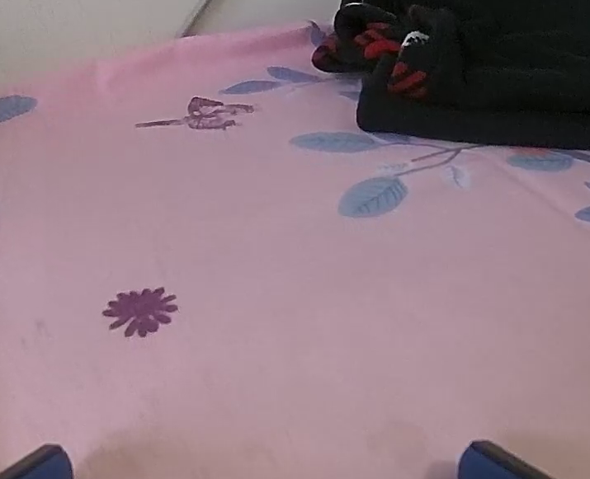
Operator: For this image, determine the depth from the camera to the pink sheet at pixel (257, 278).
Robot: 222 millimetres
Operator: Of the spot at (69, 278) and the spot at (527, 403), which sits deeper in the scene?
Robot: the spot at (69, 278)
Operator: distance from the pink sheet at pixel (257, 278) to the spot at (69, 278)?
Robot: 74 millimetres
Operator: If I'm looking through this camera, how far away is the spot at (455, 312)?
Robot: 203 millimetres
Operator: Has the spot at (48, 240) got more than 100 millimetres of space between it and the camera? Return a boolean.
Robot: true
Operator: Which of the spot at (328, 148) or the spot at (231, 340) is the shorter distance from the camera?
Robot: the spot at (231, 340)
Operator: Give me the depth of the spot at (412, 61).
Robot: 320 millimetres
